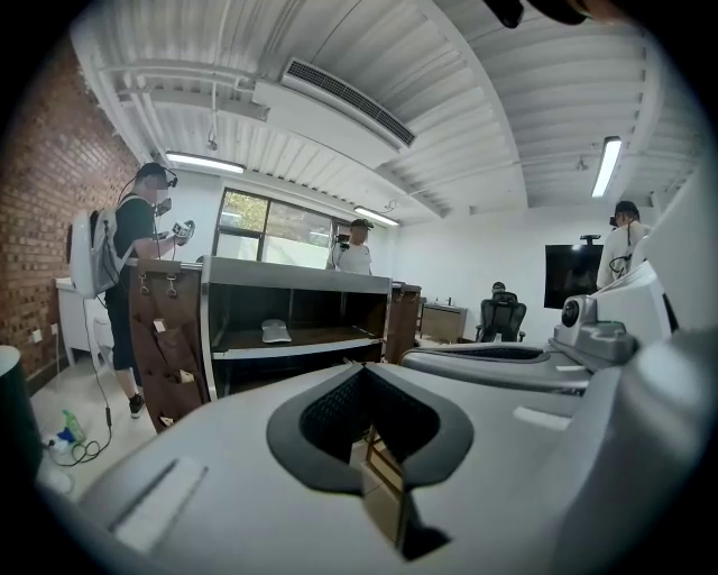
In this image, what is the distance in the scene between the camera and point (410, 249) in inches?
168.18

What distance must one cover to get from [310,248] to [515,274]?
420.5cm

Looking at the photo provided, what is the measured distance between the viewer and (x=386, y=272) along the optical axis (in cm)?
482.9

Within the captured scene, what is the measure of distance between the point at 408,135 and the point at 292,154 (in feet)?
5.97

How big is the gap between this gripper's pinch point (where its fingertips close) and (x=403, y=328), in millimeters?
893

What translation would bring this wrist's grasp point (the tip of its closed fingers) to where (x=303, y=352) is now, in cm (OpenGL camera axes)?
(-22.5, -21.4, -50.1)

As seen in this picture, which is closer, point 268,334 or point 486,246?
point 268,334

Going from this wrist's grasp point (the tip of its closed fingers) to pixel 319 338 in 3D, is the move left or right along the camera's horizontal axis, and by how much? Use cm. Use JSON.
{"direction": "left", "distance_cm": 19.0}

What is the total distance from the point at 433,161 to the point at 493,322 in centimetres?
233.2

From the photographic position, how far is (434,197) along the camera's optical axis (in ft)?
9.98

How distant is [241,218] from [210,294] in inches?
130.82

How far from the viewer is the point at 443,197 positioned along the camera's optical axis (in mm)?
2962

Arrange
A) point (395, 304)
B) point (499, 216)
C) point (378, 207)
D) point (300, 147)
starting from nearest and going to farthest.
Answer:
1. point (395, 304)
2. point (300, 147)
3. point (499, 216)
4. point (378, 207)

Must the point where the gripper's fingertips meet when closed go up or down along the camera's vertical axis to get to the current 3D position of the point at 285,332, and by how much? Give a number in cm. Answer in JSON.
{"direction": "down", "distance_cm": 16.1}

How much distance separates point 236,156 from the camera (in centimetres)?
206.6

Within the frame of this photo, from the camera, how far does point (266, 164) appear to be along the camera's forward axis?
241.0 centimetres

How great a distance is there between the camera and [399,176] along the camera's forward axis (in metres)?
2.61

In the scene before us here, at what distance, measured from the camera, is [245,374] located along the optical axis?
0.77 meters

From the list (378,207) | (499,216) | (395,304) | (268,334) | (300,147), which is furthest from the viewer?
(378,207)

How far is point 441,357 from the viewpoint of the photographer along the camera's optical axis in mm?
87

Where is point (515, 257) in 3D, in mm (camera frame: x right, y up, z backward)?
(2783, 453, -2373)

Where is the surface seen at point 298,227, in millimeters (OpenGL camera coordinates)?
(-1368, 1261, -3604)

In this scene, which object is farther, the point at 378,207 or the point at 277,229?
the point at 378,207

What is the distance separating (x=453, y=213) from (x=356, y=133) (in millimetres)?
3007

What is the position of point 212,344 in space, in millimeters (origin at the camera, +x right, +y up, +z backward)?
(-528, -220, -476)

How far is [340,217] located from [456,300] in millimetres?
3363

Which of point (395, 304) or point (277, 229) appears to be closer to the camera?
point (395, 304)
